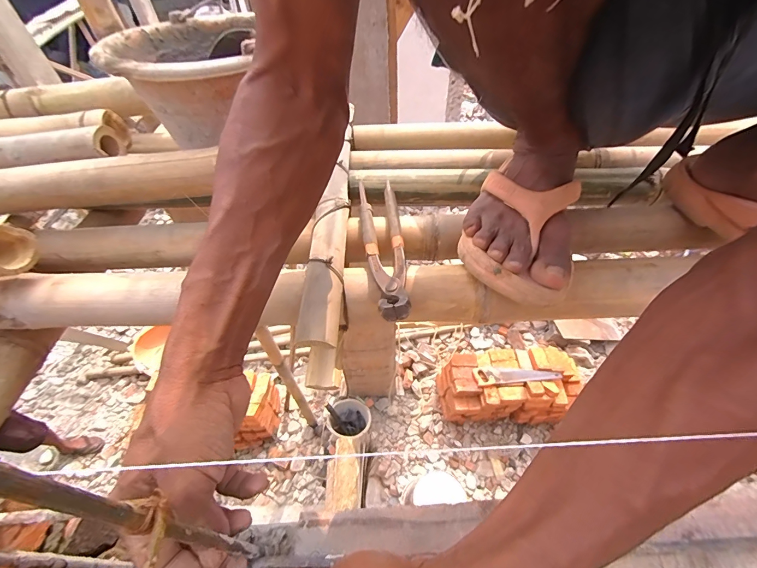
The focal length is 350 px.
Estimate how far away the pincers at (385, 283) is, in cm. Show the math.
Endpoints: (362, 182), (385, 320)
Actual size ≈ 15.1 cm
Size in pixels = √((385 − 362)² + (320 − 182)²) = 140 px
Depth = focal length × actual size ÷ size in pixels = 350 × 15.1 ÷ 140 = 37.8 cm
